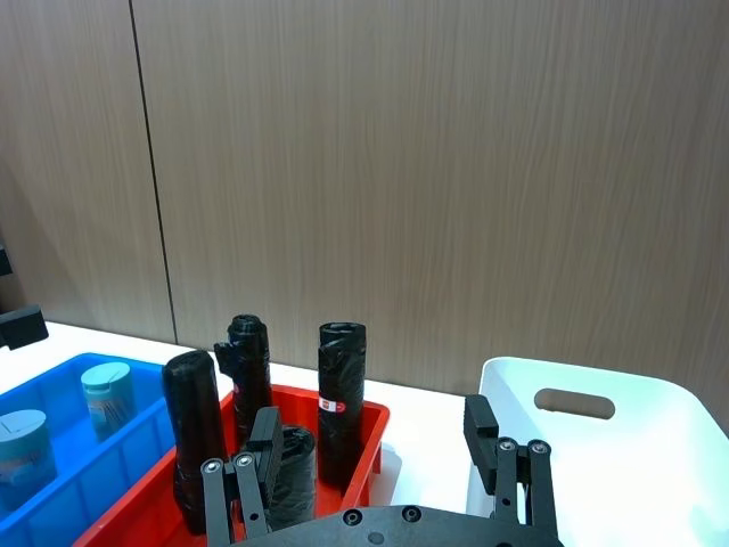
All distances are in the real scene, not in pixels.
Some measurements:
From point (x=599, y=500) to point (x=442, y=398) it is 223 mm.
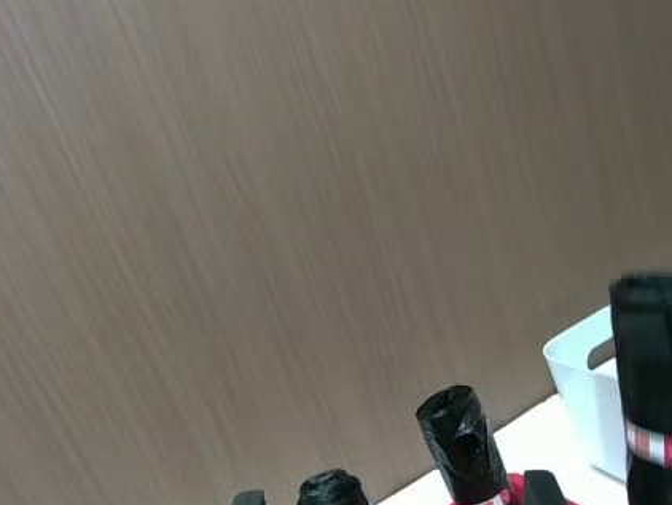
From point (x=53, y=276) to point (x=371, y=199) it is 273 mm.
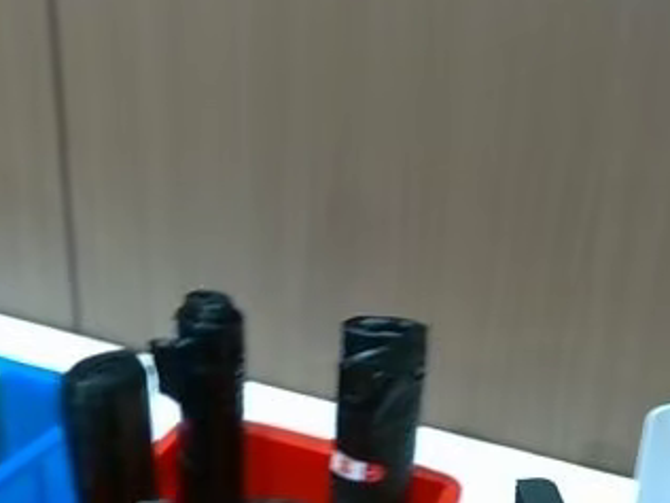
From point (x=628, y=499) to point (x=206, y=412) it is 309 mm.
